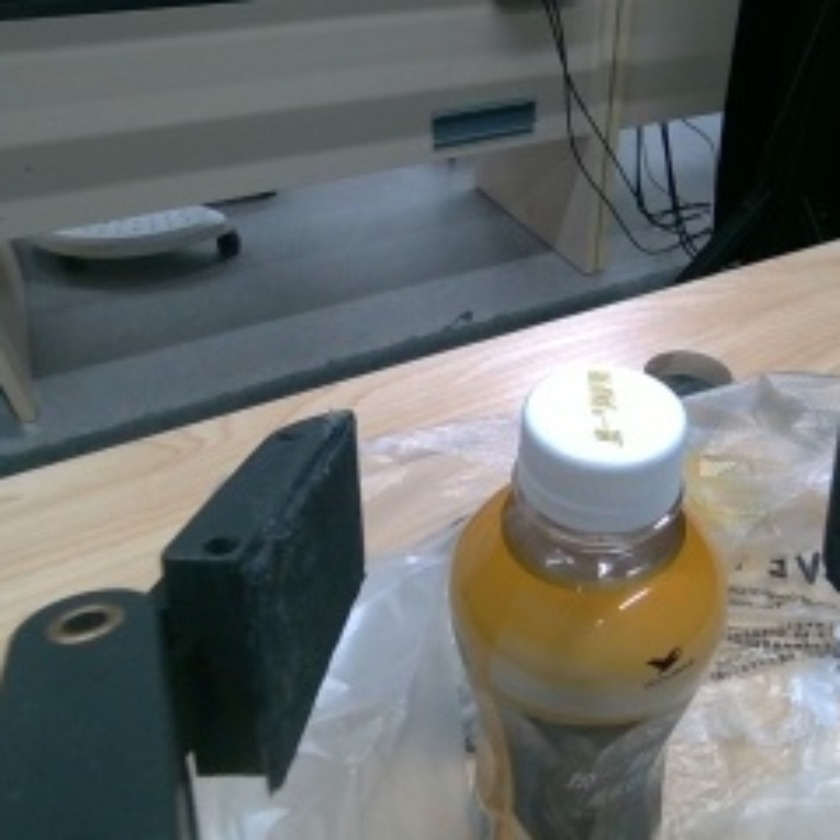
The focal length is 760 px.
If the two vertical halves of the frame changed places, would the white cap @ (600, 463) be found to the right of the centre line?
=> No.
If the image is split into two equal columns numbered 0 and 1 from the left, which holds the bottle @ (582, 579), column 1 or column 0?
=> Column 1.
